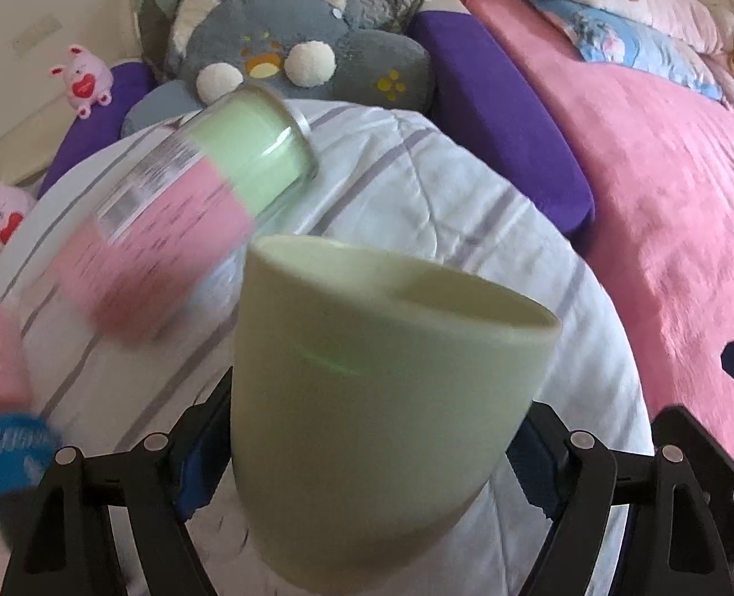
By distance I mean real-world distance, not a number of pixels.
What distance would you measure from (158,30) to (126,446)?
0.83 metres

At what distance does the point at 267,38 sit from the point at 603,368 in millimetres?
671

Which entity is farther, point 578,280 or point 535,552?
point 578,280

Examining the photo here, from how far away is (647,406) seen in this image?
1.014 feet

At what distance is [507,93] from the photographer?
415 millimetres

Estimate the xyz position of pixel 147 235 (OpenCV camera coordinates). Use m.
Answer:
(-0.086, -0.023, 0.116)

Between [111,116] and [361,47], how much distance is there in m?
0.50

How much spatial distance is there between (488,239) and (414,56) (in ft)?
1.60

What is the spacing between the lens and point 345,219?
0.18 m

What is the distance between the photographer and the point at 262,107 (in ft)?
0.44

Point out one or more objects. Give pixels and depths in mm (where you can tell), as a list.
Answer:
- striped white quilt (430, 199): 179 mm
- pink bed (684, 221)
- pale green cup (374, 407): 55 mm
- purple bolster (504, 113): 399 mm
- grey plush toy (294, 46): 493 mm

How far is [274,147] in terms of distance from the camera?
0.14m

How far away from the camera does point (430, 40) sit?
1.607 feet

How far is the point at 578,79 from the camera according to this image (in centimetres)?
44.2

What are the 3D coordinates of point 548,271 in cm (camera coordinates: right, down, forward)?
(9.4, -1.3, 16.3)

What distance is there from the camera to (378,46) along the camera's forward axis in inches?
19.42

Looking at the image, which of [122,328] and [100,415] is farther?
[100,415]

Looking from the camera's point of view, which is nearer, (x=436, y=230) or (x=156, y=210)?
(x=156, y=210)
